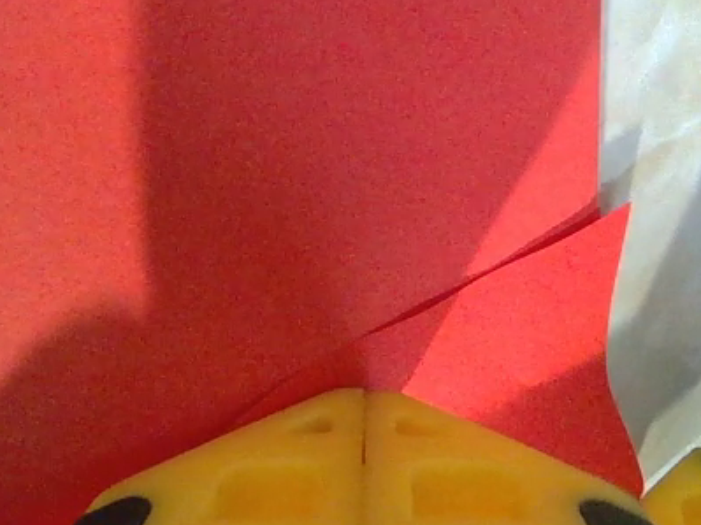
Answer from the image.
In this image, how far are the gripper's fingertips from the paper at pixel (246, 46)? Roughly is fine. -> about 0.06 m
